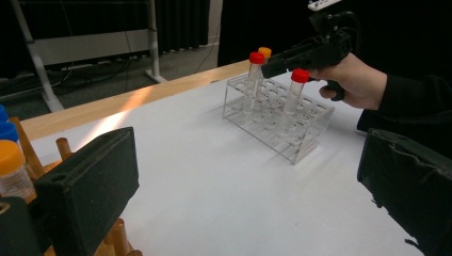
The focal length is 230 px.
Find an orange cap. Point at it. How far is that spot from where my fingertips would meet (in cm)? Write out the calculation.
Where the fingertips would meet: at (245, 143), depth ≈ 11.4 cm
Orange cap: at (12, 156), depth ≈ 13.7 cm
Forward = object depth - fingertip depth = 13.7 - 11.4 = 2.3 cm
Right of the fingertips ≈ -13.7 cm
Down from the fingertips ≈ 0.9 cm
Straight-line distance = sqrt(forward^2 + right^2 + down^2) = sqrt(2.3^2 + (-13.7)^2 + 0.9^2) = 13.9 cm
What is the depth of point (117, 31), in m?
1.95
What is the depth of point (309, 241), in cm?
24.3
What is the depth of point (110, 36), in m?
1.56
